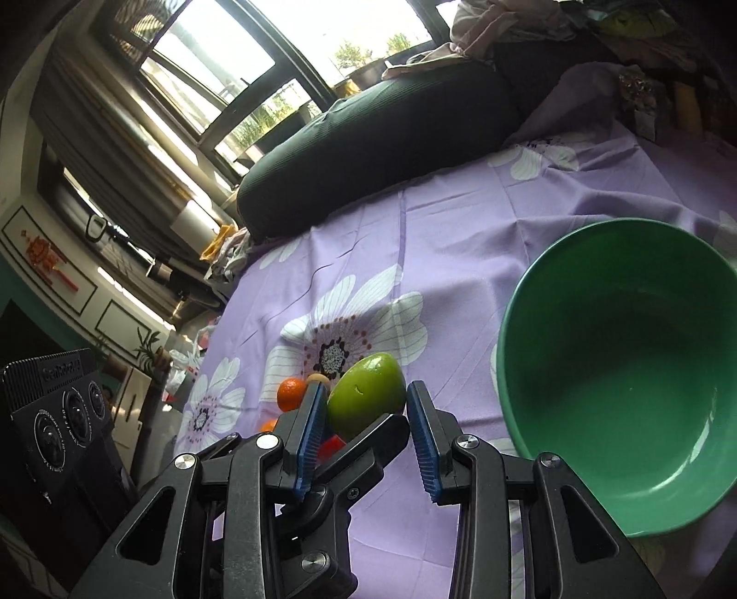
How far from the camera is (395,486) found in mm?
203

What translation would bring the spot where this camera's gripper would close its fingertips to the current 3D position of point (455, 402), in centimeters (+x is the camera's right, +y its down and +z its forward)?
(6.7, 3.0, 7.7)

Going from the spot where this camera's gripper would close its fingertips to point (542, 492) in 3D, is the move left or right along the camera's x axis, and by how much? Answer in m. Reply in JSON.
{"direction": "right", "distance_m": 0.045}

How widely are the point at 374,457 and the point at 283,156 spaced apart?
71.7cm

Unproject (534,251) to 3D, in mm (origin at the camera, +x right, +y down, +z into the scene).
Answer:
(175, -68, 257)

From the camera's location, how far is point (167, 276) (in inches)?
46.57

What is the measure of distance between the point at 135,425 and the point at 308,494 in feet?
7.479

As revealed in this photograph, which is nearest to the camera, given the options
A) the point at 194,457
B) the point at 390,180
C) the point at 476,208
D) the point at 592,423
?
the point at 194,457

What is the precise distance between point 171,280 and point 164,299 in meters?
1.243

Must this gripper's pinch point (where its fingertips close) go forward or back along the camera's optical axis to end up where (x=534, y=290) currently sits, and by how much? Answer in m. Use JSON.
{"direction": "forward", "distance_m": 0.043}

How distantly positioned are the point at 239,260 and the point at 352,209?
14.99 inches

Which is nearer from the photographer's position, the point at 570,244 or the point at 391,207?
the point at 570,244

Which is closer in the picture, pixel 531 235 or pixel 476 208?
pixel 531 235

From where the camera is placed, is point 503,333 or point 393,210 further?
point 393,210

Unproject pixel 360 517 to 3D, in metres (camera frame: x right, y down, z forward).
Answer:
(-0.006, 0.171, 0.199)

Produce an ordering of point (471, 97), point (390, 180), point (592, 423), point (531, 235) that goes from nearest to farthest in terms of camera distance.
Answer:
point (592, 423), point (531, 235), point (471, 97), point (390, 180)

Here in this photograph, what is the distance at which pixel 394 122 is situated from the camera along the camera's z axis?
0.472 m

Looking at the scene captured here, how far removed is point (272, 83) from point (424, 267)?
1.187 m

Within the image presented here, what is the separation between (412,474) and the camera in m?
0.201

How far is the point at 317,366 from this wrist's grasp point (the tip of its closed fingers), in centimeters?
22.0

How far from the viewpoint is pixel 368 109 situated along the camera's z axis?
0.480 metres

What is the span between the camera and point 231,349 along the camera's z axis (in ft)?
1.668

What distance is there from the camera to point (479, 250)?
0.306m

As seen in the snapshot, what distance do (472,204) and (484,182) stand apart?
59 mm

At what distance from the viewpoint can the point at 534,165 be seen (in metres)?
0.327

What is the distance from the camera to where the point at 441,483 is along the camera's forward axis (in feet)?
0.221

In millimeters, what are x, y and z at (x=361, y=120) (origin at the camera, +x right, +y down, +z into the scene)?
(-13, -406, 491)
